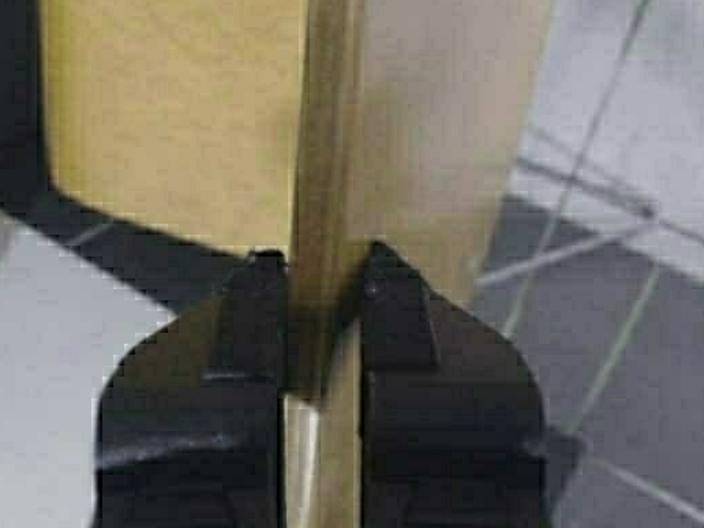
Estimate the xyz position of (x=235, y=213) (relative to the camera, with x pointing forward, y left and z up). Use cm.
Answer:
(60.2, 8.0, 3.5)

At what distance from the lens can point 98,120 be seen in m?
0.610

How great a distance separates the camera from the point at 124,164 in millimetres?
620

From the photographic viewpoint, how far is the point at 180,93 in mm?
569

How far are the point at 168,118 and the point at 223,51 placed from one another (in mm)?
67

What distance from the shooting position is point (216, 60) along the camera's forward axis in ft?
1.798

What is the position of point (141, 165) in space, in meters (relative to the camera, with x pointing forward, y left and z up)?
(0.615, 0.147, 0.069)

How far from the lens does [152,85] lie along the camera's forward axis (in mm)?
575

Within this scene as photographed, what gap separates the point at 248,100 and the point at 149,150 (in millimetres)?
93

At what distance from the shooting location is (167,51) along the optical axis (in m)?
0.558

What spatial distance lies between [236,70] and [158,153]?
0.093 m

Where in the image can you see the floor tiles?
[648,337]

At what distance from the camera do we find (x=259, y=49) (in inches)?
21.14

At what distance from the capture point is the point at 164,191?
24.20 inches
